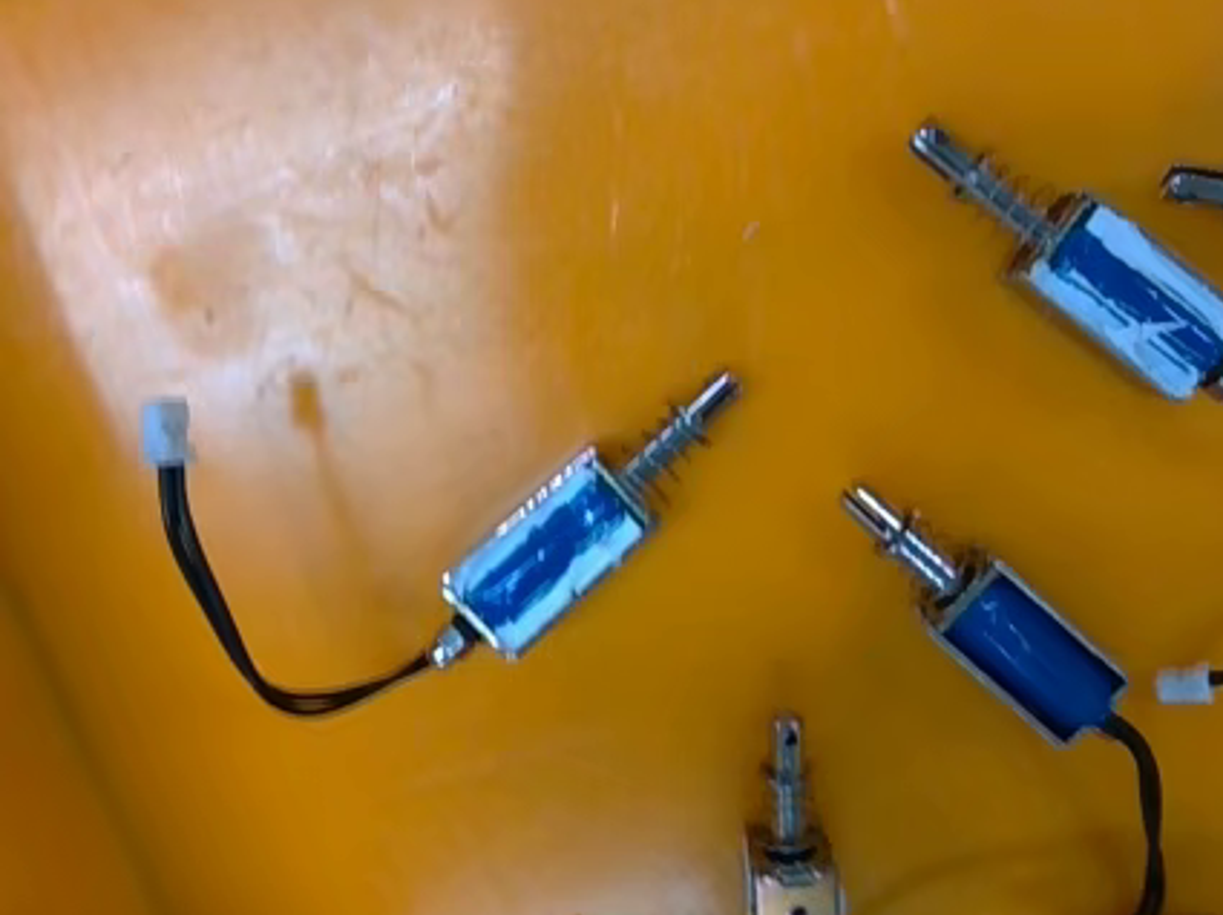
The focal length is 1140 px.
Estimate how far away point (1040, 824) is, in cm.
19.3
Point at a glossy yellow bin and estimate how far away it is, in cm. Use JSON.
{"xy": [418, 90], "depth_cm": 16.2}
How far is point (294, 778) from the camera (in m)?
0.189
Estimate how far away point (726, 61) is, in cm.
16.1
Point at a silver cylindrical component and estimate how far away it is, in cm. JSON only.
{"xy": [942, 576], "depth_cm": 17.4}
